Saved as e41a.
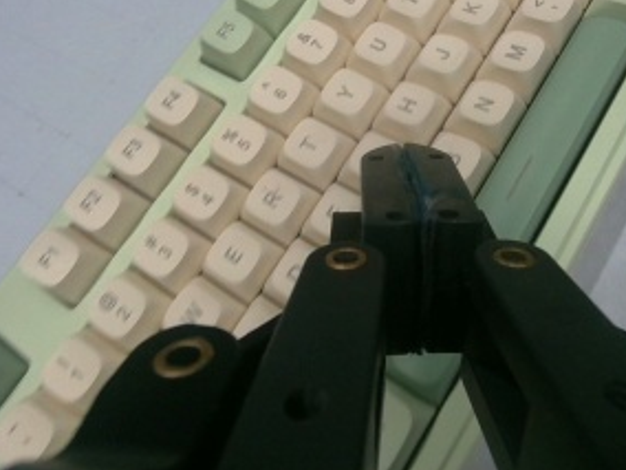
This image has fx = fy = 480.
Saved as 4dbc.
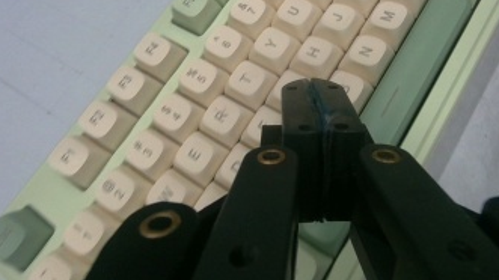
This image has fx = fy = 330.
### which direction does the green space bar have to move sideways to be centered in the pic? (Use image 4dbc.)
left

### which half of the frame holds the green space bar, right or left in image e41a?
right

